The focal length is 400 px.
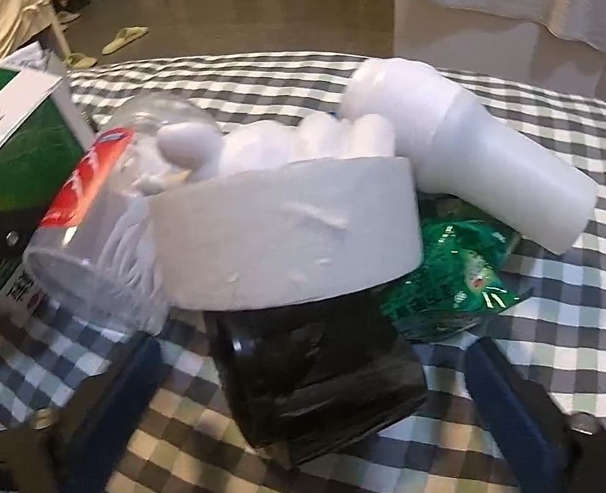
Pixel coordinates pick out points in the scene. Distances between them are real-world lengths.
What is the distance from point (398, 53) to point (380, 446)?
1.102m

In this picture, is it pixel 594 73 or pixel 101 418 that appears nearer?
pixel 101 418

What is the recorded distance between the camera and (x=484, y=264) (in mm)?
113

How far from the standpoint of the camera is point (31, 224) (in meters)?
0.120

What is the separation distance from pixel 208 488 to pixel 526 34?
1087 mm

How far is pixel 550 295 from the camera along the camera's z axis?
12.9 cm

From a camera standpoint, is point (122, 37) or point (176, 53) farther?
point (122, 37)

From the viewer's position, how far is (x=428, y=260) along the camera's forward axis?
11.3 centimetres

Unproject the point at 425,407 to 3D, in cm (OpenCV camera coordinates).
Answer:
(3.8, 5.1, 11.4)

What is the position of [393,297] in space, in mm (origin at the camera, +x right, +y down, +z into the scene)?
(25, 15, 110)

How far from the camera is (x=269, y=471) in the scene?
10.7 centimetres

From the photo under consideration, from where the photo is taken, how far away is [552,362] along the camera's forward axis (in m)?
0.115

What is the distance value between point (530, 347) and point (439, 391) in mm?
37

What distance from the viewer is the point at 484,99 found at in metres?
0.199

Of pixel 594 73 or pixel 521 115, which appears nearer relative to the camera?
pixel 521 115

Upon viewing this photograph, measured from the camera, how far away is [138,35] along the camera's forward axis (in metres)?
1.651

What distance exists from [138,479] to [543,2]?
1.074m
